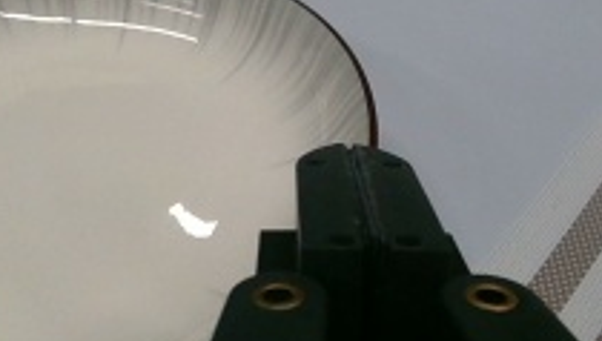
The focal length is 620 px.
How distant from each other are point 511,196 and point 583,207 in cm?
2.3

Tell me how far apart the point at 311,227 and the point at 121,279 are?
0.11m

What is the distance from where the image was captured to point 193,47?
8.74 inches

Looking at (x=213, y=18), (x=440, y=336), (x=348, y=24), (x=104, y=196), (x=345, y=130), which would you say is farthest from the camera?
(x=348, y=24)

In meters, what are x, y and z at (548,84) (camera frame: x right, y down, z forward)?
(0.100, -0.035, 0.252)

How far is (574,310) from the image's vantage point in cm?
17.6

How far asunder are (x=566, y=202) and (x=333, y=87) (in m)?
0.09

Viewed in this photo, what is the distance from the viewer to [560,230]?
0.649 ft

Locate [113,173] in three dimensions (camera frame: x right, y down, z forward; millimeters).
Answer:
(-62, 1, 204)

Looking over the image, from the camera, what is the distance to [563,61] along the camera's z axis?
26.3 centimetres

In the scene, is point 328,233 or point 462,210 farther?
point 462,210

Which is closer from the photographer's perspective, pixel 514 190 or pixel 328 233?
pixel 328 233

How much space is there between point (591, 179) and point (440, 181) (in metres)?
0.05

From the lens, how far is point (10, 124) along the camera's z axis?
0.22 metres

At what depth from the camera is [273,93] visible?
0.675 ft

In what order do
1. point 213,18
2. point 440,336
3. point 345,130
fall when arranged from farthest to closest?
point 213,18, point 345,130, point 440,336

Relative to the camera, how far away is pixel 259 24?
8.29 inches

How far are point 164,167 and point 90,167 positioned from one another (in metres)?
0.03

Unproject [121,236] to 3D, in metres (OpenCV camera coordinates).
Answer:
(-0.054, 0.020, 0.187)

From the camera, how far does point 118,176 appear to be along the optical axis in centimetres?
20.4

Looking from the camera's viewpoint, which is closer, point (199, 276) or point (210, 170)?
point (199, 276)

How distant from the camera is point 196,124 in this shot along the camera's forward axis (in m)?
0.21

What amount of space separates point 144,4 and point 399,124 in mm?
103
